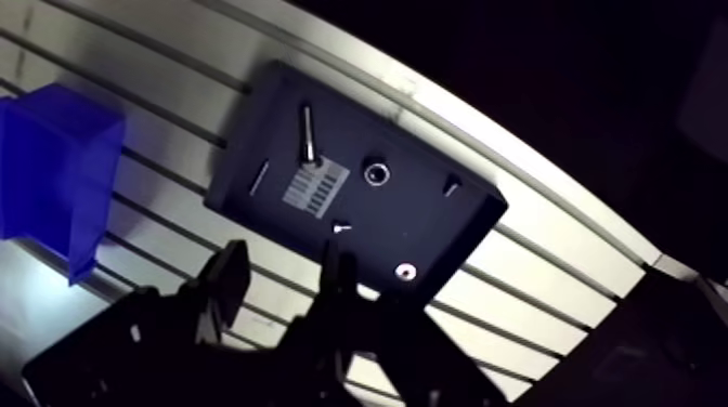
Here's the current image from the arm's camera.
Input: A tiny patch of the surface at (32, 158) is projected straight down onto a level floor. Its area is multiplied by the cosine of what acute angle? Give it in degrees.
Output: 84
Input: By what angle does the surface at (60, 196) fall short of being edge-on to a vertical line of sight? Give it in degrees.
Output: 88
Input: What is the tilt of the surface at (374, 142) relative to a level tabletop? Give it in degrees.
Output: 0
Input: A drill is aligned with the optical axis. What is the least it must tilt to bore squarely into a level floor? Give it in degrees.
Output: 27
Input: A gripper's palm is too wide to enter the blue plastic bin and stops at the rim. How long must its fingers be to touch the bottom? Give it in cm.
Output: 6.8
